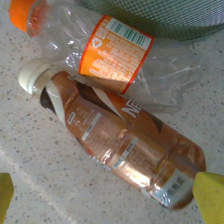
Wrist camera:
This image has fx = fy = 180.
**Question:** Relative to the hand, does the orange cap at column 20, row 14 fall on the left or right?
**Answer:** left

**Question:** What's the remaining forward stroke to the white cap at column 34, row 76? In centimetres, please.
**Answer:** 8.2

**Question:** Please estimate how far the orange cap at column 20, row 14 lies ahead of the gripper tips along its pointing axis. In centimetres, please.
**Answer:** 9.2

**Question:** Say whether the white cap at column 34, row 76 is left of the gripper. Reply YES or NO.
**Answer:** YES.

